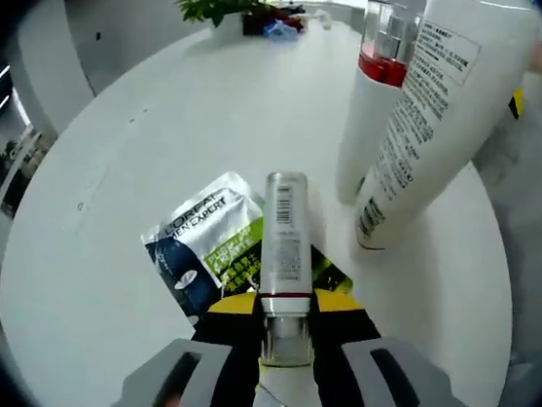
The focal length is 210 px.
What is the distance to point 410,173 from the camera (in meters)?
0.07

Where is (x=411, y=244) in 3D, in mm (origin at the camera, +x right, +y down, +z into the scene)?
(128, 38, 154)

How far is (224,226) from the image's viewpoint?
0.584ft

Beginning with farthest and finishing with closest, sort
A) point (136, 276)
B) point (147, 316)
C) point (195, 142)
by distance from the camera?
point (195, 142), point (136, 276), point (147, 316)

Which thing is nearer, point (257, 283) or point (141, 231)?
point (257, 283)

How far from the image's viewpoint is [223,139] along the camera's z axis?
0.25 metres

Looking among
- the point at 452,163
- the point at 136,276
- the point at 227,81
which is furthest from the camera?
the point at 227,81

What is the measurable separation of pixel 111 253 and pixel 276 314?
193 millimetres

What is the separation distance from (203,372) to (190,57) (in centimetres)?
78.2

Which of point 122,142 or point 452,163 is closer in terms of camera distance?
point 452,163

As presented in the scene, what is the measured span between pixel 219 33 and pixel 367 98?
3.080 ft

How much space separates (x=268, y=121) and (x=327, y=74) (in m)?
0.21

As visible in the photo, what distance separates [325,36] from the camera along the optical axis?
60.7 centimetres

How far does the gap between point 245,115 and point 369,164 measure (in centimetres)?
20.2

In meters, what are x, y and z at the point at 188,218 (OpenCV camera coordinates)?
(-0.079, 0.014, 0.185)

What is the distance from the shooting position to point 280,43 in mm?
530

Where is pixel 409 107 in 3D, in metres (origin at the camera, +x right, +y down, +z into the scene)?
(0.054, -0.038, 0.061)

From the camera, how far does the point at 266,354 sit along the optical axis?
8.8 cm

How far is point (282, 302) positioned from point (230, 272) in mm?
67

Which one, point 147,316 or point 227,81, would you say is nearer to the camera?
point 147,316

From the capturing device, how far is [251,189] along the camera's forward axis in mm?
201

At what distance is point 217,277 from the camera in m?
0.15

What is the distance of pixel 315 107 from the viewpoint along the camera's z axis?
10.89 inches
